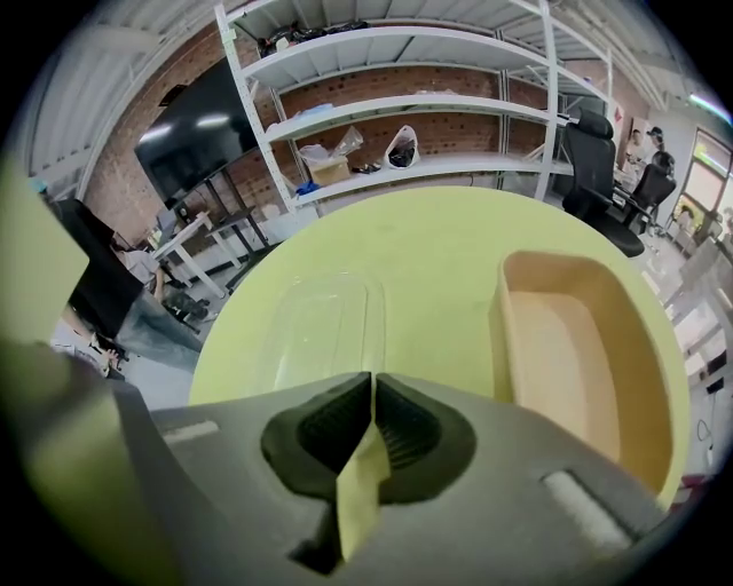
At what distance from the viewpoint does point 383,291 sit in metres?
0.178

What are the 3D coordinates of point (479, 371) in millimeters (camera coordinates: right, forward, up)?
(79, 107, -59)

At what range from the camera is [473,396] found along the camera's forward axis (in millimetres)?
68

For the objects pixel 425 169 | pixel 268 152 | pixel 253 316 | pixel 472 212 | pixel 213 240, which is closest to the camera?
pixel 253 316

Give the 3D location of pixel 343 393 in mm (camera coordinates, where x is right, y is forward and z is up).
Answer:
(-14, 78, -51)

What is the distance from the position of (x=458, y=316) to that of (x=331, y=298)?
0.425 ft

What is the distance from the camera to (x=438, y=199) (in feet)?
0.927

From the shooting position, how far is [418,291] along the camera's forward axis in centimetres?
16.7

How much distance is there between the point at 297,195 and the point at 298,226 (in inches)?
8.46

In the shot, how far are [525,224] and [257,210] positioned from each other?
7.025 ft

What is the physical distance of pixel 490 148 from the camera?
4.112 ft

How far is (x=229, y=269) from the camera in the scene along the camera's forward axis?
1889 millimetres

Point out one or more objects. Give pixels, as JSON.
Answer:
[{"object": "tan tray", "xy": [573, 355]}, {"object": "clear container", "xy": [328, 327]}]

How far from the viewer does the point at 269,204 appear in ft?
5.111

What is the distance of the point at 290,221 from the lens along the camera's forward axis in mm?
1722

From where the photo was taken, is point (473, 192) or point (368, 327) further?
point (473, 192)

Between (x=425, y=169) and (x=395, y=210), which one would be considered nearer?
(x=395, y=210)

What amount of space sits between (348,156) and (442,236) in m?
1.616
